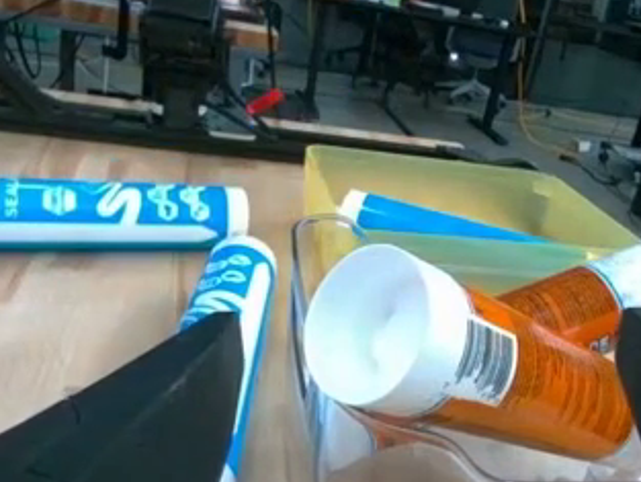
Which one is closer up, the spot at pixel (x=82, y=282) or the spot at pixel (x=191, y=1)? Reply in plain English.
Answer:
Checking the spot at pixel (x=82, y=282) against the spot at pixel (x=191, y=1), the one with less depth is the spot at pixel (x=82, y=282).
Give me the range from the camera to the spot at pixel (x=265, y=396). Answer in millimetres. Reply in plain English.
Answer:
The photo places the spot at pixel (x=265, y=396) at a depth of 368 mm.
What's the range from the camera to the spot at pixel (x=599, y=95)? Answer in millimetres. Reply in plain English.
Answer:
In this image, the depth of the spot at pixel (x=599, y=95) is roughly 4909 mm.
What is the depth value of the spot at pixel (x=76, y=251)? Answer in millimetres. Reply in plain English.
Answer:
From the viewpoint of this photo, the spot at pixel (x=76, y=251) is 489 mm away.
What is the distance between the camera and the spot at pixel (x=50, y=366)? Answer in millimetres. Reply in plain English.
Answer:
The depth of the spot at pixel (x=50, y=366) is 366 mm.
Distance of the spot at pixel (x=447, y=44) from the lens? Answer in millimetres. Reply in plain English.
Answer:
From the viewpoint of this photo, the spot at pixel (x=447, y=44) is 4522 mm away.
